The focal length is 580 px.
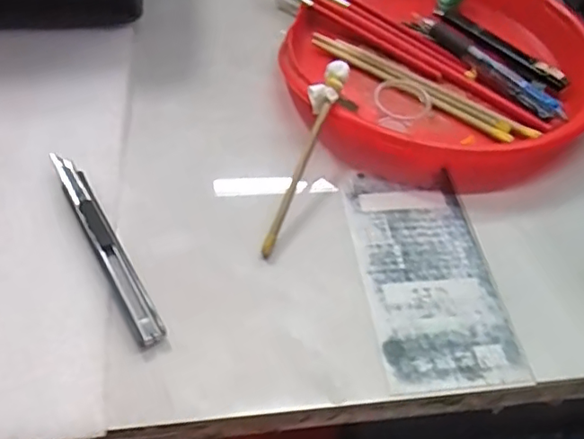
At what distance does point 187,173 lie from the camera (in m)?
0.378

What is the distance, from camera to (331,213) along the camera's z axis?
1.199 feet

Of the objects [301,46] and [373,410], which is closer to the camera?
[373,410]

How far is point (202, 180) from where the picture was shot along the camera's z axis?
1.239ft

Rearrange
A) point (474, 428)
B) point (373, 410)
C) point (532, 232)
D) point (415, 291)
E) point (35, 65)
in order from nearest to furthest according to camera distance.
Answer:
point (373, 410) < point (415, 291) < point (532, 232) < point (35, 65) < point (474, 428)

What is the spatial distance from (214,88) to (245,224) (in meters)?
0.129

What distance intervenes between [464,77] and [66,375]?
35.2 cm

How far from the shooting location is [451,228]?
14.61 inches

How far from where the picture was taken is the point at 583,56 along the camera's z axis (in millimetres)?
443

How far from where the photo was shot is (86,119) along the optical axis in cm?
38.7

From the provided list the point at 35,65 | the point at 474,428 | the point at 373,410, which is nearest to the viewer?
the point at 373,410

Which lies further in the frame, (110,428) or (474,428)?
(474,428)

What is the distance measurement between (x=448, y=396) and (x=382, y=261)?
0.086m

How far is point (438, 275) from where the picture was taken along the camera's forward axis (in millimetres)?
347

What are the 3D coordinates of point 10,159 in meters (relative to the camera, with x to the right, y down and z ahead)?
(-0.177, -0.037, 0.362)

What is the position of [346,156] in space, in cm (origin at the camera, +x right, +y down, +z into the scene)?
(3.7, -4.3, 39.2)

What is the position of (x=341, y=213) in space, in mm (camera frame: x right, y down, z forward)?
(32, -4, 367)

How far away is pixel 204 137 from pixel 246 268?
0.368 feet

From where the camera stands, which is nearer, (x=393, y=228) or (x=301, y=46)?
(x=393, y=228)

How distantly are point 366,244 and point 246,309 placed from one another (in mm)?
85

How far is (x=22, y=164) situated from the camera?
359 mm

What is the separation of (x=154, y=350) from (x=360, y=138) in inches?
7.56

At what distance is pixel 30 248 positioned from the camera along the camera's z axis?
32.5 cm
